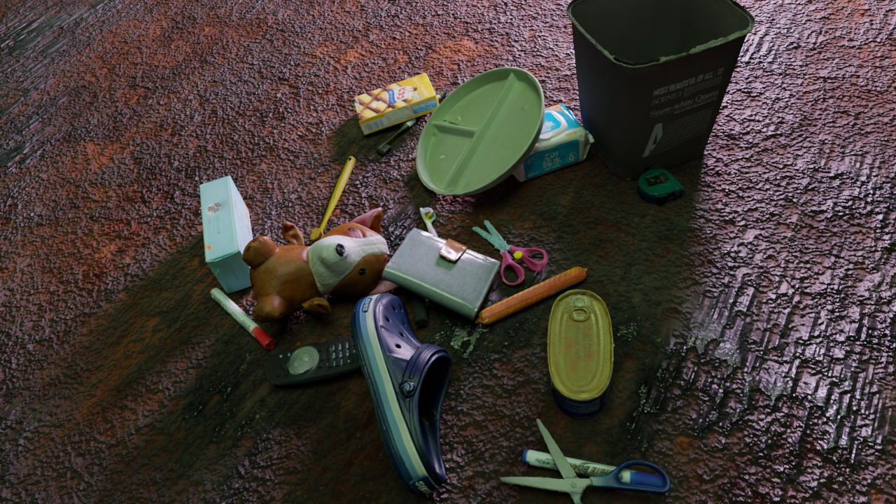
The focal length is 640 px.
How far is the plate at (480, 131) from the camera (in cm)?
97.8
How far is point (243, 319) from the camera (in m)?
0.866
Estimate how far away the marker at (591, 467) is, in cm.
67.0
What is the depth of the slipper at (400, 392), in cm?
72.2
